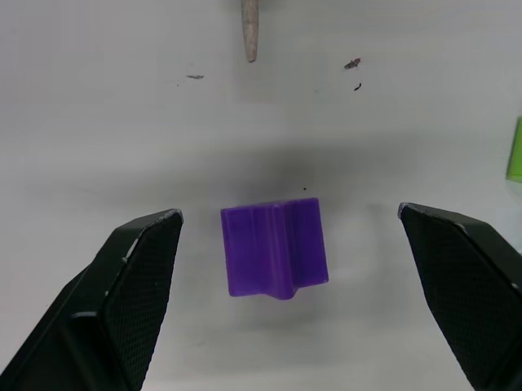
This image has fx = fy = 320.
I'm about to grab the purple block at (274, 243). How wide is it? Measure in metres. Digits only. 0.031
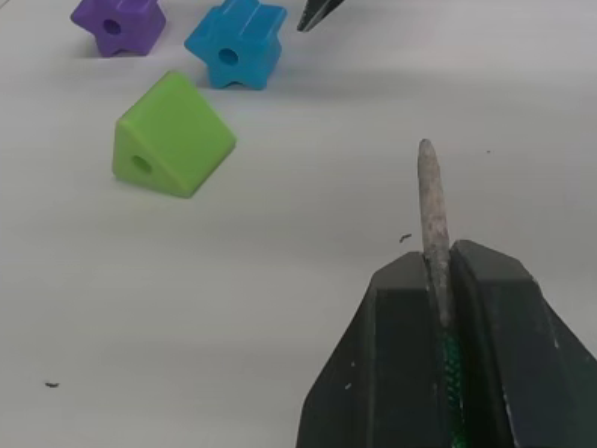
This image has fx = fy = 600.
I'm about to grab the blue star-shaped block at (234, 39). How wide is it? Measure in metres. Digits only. 0.030
